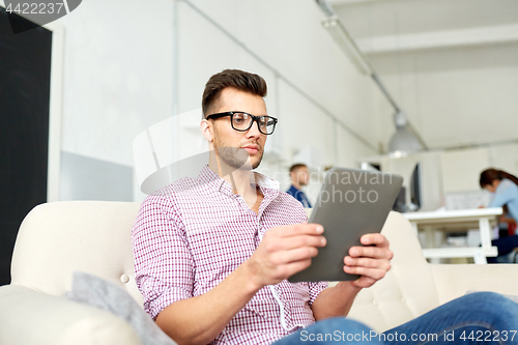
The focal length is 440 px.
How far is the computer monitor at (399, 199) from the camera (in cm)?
424.8
